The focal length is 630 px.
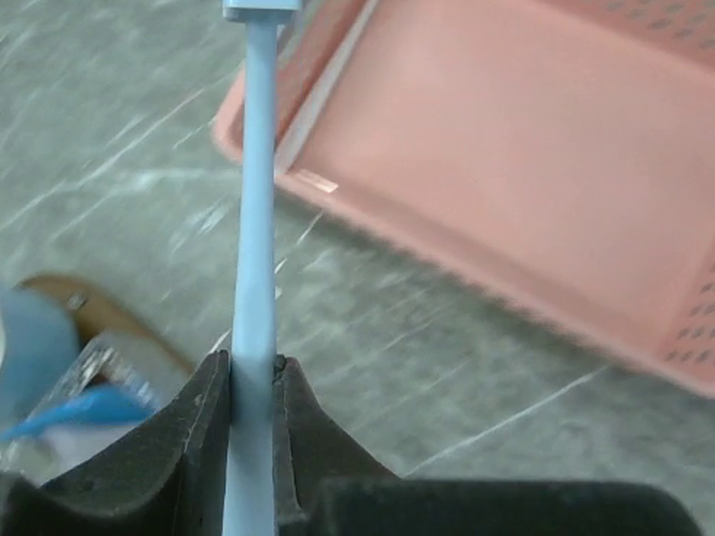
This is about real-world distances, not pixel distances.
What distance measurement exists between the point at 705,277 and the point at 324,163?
23.7 centimetres

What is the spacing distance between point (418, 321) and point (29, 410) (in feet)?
0.766

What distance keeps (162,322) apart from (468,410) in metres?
0.205

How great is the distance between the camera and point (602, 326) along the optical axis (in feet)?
1.306

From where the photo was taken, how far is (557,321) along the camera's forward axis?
0.334 metres

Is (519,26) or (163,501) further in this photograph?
(519,26)

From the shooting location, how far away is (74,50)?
1.454ft

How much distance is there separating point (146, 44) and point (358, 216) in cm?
22.5

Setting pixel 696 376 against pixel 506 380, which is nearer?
pixel 696 376

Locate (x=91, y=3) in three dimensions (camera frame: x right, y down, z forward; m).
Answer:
(-0.197, -0.195, 0.449)

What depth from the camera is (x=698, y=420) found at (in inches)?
15.57

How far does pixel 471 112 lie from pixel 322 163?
101 millimetres

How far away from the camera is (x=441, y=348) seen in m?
0.405

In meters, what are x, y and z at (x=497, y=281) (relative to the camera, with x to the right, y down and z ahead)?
(0.070, 0.007, 0.334)

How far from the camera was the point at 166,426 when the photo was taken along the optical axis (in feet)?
0.310

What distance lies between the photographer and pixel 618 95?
42.5 centimetres

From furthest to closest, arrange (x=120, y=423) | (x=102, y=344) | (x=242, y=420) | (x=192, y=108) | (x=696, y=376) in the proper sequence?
(x=192, y=108), (x=696, y=376), (x=102, y=344), (x=120, y=423), (x=242, y=420)

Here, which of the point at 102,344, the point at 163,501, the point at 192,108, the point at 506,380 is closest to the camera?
the point at 163,501

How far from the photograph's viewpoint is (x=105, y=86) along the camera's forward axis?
438mm

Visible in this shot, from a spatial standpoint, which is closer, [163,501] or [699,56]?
[163,501]

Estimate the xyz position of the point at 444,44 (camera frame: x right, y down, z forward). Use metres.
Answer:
(0.056, -0.148, 0.433)

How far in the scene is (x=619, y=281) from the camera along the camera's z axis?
0.407 m

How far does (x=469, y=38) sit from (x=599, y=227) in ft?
0.488
